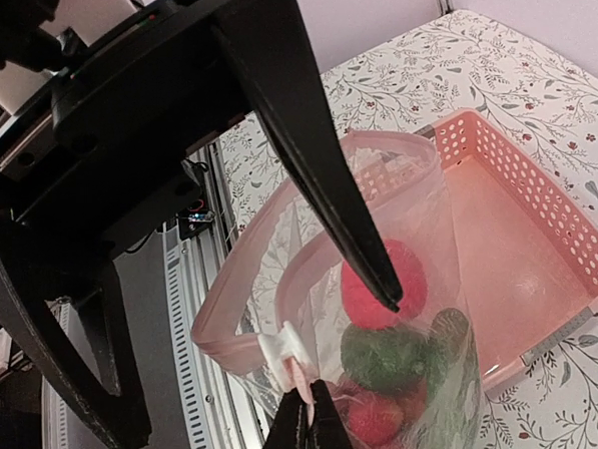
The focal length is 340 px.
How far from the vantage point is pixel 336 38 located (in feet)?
2.38

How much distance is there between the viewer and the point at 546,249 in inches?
13.01

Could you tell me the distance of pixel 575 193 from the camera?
0.34 metres

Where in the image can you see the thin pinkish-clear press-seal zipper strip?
(235,341)

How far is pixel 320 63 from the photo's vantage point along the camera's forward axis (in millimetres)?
761

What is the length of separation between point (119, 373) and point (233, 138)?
699 millimetres

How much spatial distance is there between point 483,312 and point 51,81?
40.2 centimetres

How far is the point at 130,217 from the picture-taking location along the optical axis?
4.57 inches

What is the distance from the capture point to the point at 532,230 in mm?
351

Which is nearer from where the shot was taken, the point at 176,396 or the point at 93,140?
the point at 93,140

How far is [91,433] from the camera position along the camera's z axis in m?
0.46

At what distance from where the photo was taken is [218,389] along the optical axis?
1.374ft

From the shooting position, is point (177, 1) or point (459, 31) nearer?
point (177, 1)

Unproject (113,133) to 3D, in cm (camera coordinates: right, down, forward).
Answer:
(-5.1, -2.5, 8.3)

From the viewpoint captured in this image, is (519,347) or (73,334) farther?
(73,334)

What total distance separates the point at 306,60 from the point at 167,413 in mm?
516

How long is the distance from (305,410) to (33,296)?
78 mm

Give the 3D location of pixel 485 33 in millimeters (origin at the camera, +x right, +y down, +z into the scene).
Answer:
(408, -416, 589)
